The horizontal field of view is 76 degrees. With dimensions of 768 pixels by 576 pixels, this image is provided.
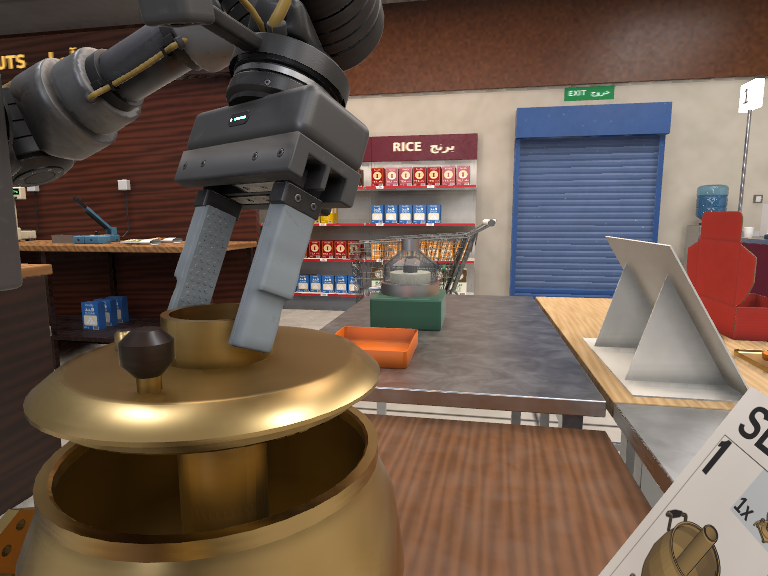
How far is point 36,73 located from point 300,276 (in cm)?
520.6

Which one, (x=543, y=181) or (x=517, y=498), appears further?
(x=543, y=181)

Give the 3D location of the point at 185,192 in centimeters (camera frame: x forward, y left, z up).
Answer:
(384.0, 155.2, 74.7)

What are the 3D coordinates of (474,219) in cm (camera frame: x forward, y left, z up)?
(557.7, -102.8, 77.8)

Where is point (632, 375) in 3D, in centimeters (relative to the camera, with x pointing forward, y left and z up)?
(93.6, -47.4, -16.7)

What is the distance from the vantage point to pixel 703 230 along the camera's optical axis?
1.43m

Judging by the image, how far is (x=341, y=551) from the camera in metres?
0.22

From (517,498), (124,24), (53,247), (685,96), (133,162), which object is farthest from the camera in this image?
(124,24)

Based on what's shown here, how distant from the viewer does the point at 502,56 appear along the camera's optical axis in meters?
5.28

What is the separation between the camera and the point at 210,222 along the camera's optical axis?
29.3cm

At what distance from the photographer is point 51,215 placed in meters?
4.09

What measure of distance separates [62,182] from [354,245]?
2721mm

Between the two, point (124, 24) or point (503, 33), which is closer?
point (503, 33)

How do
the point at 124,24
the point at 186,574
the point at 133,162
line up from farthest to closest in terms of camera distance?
the point at 124,24 → the point at 133,162 → the point at 186,574

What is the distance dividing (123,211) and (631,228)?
16.176 feet

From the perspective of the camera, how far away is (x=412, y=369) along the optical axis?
1018 mm

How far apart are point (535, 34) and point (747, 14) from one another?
2.00 m

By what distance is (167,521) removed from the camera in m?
0.36

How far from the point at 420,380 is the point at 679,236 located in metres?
5.34

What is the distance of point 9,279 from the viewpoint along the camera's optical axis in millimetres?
550

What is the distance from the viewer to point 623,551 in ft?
1.00

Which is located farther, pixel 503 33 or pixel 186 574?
pixel 503 33

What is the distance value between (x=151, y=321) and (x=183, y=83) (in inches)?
72.83
